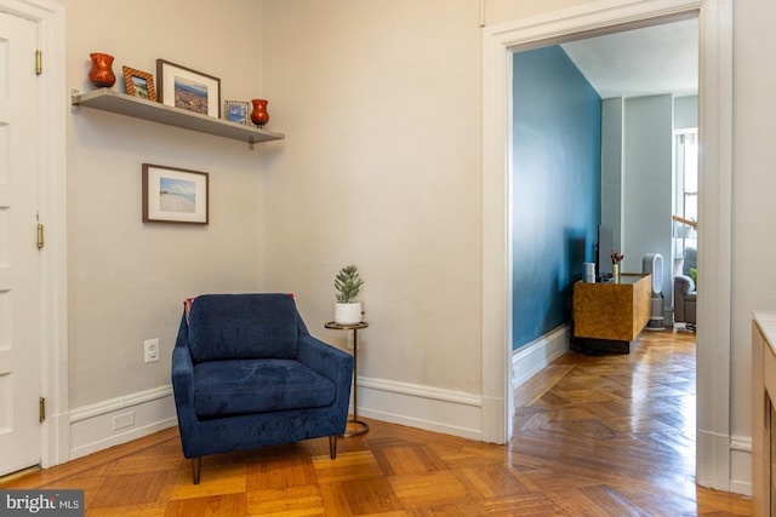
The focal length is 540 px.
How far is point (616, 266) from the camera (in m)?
5.664
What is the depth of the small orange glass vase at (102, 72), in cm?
257.2
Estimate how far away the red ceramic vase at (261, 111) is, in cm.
339.1
